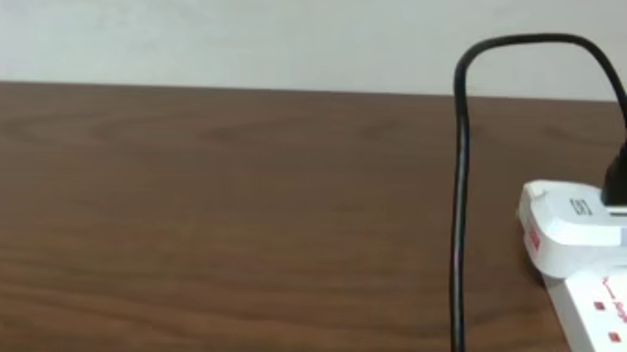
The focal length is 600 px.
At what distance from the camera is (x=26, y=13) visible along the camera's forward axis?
607 millimetres

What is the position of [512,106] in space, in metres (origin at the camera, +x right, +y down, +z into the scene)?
(0.196, -0.068, 0.587)

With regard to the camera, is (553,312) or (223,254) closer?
(553,312)

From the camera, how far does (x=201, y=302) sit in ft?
1.153

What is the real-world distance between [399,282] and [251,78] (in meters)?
0.330

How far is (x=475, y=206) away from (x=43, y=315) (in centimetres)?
29.3

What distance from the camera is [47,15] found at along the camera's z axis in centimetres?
60.6

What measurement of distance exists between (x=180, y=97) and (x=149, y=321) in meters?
0.319

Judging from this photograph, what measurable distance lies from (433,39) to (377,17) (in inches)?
2.34

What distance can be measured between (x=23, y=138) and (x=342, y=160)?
0.925ft

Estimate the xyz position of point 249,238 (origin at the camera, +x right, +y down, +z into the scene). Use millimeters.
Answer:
(-43, 42, 405)

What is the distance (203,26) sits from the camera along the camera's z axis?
0.602 metres

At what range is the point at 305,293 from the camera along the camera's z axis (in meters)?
0.357

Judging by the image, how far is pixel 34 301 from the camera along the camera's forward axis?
0.354 meters

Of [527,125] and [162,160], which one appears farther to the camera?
[527,125]

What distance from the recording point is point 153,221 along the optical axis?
1.387ft

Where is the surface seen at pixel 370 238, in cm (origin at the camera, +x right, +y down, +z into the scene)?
(3.8, 4.2, 40.4)

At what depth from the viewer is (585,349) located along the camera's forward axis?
0.978 feet

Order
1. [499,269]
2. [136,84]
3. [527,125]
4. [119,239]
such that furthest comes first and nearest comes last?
[136,84] > [527,125] > [119,239] > [499,269]

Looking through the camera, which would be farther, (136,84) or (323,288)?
(136,84)

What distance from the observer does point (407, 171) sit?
48.0 centimetres

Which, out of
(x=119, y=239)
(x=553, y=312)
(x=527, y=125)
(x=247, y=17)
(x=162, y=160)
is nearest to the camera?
(x=553, y=312)

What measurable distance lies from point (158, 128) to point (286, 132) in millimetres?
116
